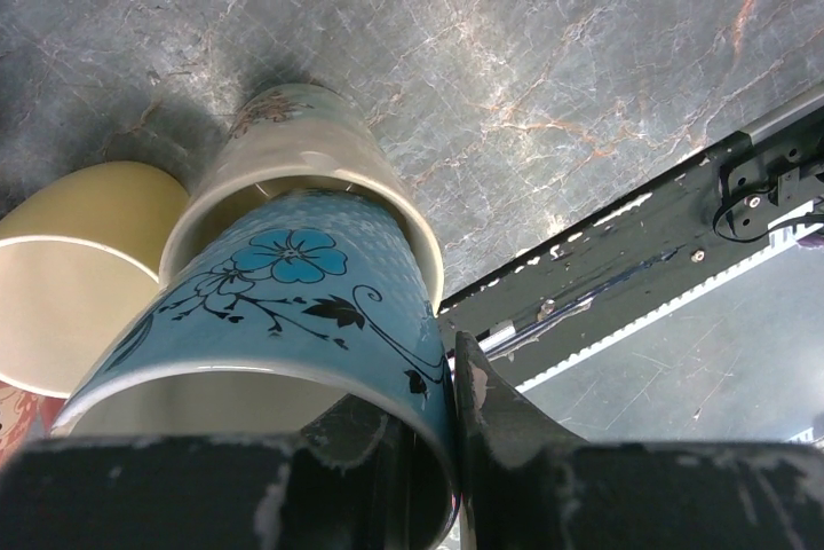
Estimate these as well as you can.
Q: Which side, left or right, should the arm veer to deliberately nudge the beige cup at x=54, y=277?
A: left
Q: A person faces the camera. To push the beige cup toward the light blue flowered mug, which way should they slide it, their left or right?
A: left
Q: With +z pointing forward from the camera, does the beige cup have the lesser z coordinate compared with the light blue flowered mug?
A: no
